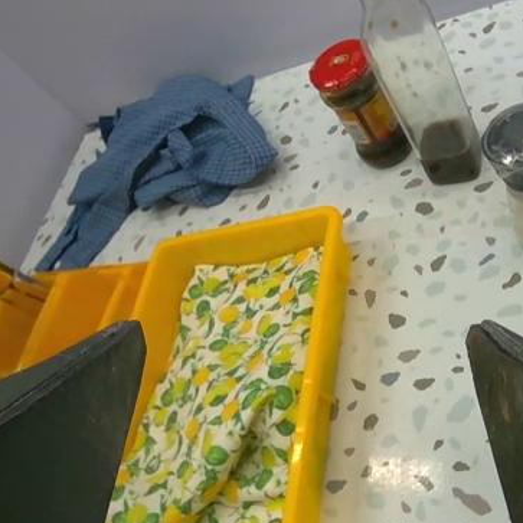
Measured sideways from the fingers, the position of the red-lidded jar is 0.035 metres to the right.
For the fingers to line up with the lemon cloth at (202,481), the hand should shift 0.089 metres to the left.
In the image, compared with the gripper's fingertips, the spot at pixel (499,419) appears lower.
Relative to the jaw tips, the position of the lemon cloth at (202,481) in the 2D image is lower.
